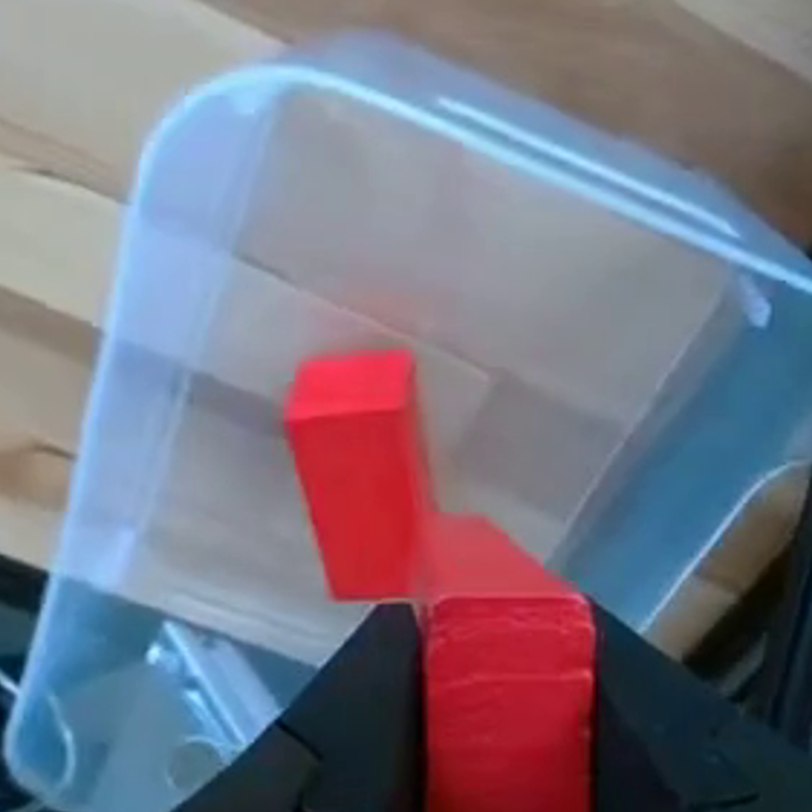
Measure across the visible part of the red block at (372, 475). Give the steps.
Physical size: about 3.1 cm
Edge pixels: (302, 486), (425, 468)
Size in the image = sqrt((425 - 302)^2 + (486 - 468)^2) = 124 px
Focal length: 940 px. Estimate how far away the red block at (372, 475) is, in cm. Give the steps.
Depth = focal length * physical size / size in the image = 940 * 3.1 / 124 = 23.5 cm
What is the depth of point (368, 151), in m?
0.219
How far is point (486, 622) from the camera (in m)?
0.084
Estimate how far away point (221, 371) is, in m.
0.257
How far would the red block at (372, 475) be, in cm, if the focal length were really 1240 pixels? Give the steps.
Depth = focal length * physical size / size in the image = 1240 * 3.1 / 124 = 31.0 cm
